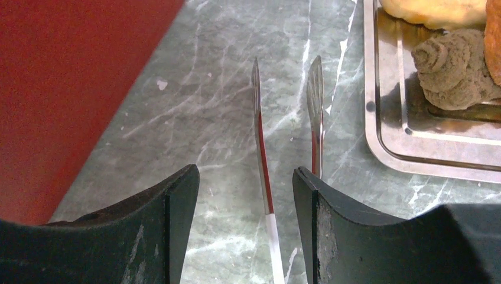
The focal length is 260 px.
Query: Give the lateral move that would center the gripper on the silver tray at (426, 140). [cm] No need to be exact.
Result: About 17 cm to the right.
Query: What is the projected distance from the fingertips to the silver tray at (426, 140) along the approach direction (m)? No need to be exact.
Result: Estimated 0.08 m.
